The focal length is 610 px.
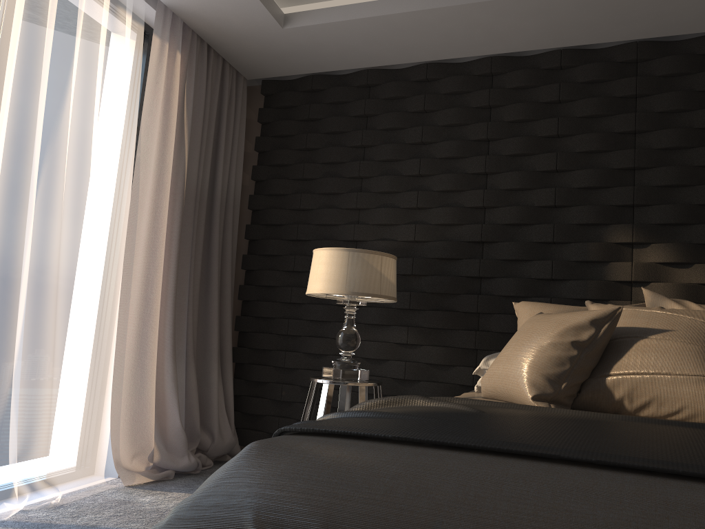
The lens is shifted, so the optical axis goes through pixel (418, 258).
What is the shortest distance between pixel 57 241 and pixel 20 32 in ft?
2.83

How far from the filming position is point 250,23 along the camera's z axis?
337 centimetres

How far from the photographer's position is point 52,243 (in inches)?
102

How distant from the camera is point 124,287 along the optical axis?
3.05m

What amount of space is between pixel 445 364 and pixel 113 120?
2.09 meters

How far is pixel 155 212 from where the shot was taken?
3229mm

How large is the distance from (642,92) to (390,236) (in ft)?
5.25

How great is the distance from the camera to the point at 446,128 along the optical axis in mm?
3597

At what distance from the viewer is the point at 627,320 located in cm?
223

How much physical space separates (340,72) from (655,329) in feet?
8.97

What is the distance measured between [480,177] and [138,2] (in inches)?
79.3

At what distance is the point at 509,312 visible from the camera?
3.31m

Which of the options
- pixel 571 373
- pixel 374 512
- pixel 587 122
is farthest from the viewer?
pixel 587 122

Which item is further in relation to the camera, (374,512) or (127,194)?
(127,194)

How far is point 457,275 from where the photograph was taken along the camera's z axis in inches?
135

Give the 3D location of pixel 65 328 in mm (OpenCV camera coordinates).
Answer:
(-1590, 314, 2724)

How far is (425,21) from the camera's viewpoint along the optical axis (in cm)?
321

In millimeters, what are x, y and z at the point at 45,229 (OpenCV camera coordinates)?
(-1592, -126, 2583)

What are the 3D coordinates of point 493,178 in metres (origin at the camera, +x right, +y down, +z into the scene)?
(0.43, -0.45, 3.45)

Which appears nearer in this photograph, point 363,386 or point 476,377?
point 363,386

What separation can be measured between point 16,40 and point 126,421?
182cm

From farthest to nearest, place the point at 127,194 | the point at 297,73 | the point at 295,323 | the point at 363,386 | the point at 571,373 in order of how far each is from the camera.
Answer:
the point at 297,73 → the point at 295,323 → the point at 127,194 → the point at 363,386 → the point at 571,373

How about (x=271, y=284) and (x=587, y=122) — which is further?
(x=271, y=284)
